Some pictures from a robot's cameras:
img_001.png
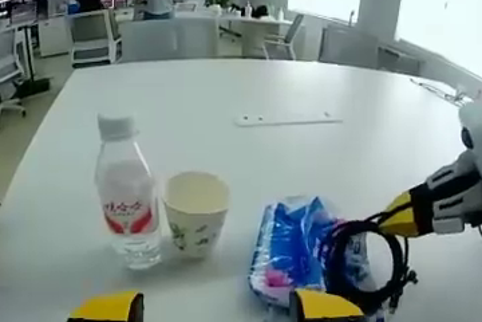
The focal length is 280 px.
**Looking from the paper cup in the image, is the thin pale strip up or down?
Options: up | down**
up

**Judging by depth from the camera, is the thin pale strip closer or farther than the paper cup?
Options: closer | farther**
farther

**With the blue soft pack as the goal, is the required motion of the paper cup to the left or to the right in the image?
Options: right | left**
right

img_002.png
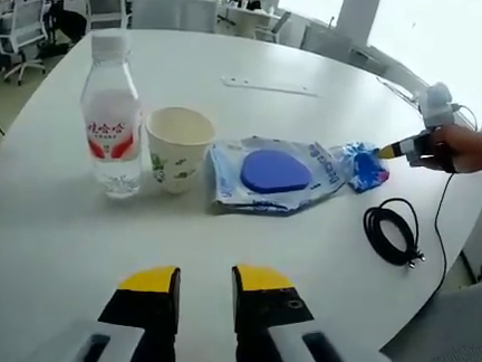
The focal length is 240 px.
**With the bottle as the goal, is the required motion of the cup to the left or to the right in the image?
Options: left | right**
left

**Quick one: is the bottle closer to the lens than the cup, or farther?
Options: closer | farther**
closer

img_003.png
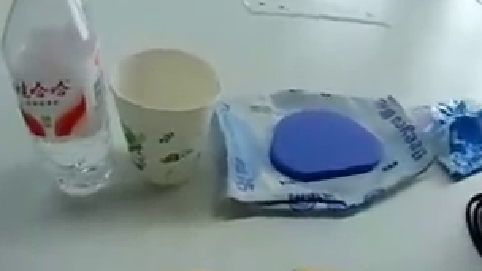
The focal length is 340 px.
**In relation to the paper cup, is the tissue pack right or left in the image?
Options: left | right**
right

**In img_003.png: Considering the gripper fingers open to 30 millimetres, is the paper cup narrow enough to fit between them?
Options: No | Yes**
No

